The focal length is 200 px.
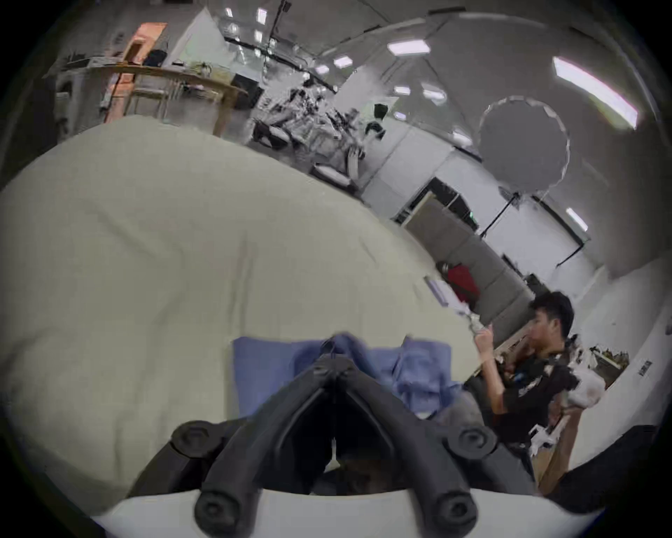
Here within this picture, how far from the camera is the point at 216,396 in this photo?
0.15 meters

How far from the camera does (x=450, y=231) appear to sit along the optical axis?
1.18 m

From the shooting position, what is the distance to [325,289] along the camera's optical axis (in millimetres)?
384

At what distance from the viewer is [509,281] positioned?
82.3 cm

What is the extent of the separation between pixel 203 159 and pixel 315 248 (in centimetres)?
49.4

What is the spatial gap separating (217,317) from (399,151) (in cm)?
371.6

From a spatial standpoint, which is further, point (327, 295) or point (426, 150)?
point (426, 150)

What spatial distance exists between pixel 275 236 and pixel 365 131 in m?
2.49

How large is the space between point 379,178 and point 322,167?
4.359 ft

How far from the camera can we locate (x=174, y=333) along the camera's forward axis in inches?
6.51

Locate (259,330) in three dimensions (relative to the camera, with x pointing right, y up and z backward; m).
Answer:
(-0.100, -0.079, -0.240)

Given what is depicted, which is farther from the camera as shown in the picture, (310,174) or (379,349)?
(310,174)

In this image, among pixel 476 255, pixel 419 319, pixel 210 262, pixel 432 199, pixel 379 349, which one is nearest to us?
pixel 210 262

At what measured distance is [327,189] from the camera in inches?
39.77

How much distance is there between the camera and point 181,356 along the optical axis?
0.509ft

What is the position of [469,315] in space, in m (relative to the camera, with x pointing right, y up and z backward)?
(0.679, -0.231, -0.849)

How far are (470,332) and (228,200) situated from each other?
1.03 m

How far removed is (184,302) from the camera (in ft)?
0.65

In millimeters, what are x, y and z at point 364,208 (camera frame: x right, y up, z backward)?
(173, 373, -1177)

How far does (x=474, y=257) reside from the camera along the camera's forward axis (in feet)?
3.34

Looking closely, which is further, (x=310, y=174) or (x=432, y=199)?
(x=310, y=174)

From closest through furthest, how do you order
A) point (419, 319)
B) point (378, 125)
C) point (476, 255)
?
point (419, 319) < point (476, 255) < point (378, 125)

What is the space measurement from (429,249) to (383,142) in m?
3.02
